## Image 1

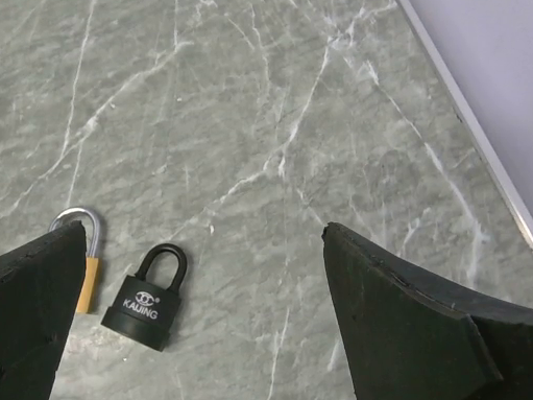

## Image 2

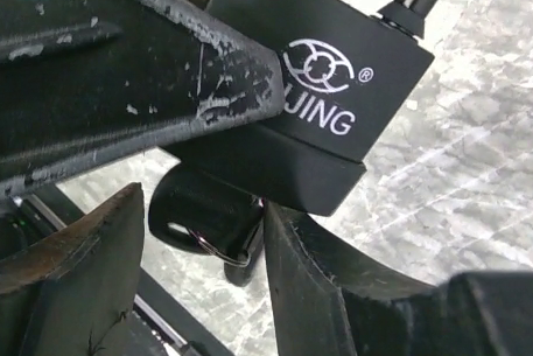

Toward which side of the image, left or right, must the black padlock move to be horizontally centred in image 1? Right
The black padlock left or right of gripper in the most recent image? Right
